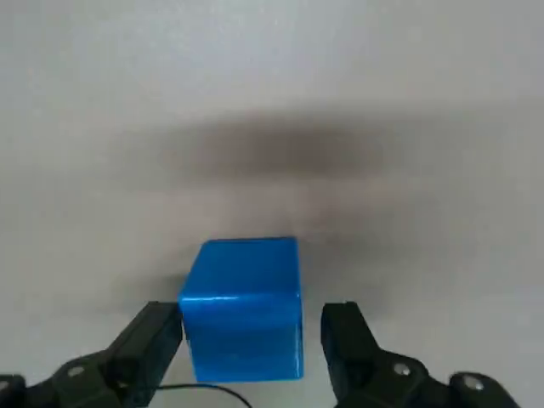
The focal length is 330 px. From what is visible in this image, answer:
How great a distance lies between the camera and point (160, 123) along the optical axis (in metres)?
0.153

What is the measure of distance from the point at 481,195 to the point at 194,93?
149 millimetres

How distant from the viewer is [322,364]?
0.209 meters

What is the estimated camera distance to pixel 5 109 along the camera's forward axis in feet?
0.498

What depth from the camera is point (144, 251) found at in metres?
0.179

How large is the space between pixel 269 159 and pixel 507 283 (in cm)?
15.1

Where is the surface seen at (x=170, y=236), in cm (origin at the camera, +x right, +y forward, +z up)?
(-5.6, 17.6, -1.6)

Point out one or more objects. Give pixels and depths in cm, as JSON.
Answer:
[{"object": "blue cube", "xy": [246, 343], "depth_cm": 13.6}]

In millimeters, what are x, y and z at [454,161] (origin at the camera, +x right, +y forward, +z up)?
(87, 158, 22)

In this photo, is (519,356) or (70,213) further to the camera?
(519,356)

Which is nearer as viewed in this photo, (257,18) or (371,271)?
(257,18)

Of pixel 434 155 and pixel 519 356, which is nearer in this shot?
pixel 434 155

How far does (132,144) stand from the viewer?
157 mm

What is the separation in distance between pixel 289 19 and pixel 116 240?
139 millimetres

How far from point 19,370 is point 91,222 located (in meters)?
0.129

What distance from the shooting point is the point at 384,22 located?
5.35 inches

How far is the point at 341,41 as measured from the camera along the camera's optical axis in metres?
0.139

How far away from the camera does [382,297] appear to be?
189 mm
